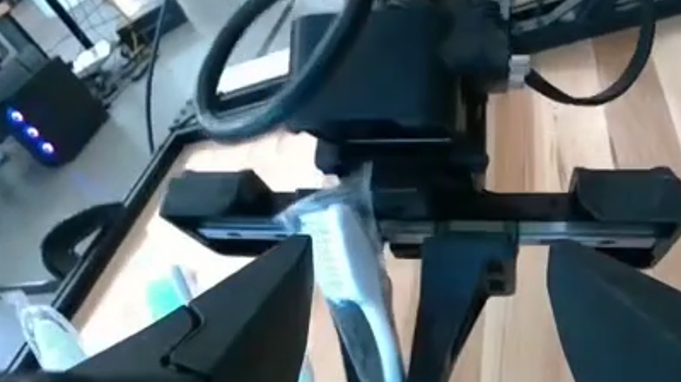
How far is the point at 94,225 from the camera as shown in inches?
24.45

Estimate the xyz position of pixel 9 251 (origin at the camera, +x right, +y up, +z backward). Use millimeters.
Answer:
(-1631, -299, -2854)

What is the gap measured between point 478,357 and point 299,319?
0.258 m

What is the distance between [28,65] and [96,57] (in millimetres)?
523

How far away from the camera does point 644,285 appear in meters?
0.079

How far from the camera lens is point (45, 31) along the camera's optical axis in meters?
3.772

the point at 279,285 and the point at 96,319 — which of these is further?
the point at 96,319

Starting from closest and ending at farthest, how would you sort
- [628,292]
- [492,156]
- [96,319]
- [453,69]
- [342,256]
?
[628,292]
[453,69]
[342,256]
[492,156]
[96,319]

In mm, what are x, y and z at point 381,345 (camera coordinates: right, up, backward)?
(14, -49, -178)

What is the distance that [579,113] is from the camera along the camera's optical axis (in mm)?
433

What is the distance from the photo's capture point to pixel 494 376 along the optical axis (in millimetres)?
312

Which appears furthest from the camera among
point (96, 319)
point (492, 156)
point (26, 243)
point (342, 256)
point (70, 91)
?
point (70, 91)

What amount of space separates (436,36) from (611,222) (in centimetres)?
7.8

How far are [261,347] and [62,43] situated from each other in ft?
14.201

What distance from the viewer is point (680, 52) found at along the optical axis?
428 millimetres

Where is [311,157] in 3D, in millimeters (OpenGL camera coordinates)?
(-28, 34, -569)

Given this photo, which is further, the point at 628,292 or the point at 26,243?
the point at 26,243

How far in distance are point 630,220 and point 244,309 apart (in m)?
0.131

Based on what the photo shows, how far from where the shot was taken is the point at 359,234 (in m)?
0.179

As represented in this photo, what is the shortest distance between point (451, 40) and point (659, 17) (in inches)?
16.78

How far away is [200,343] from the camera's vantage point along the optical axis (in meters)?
0.067

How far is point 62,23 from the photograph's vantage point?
383.2 centimetres
